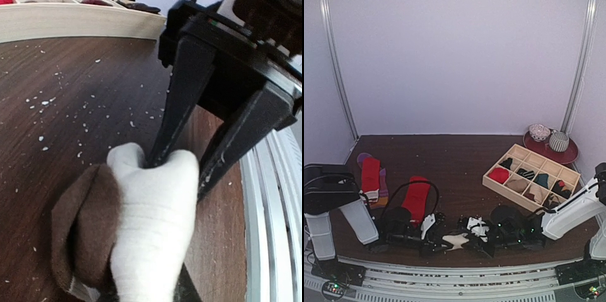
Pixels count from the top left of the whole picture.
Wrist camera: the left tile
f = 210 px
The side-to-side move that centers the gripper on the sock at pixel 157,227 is 0.3 cm right.
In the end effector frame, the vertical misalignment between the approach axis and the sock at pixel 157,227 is 3.3 cm up.
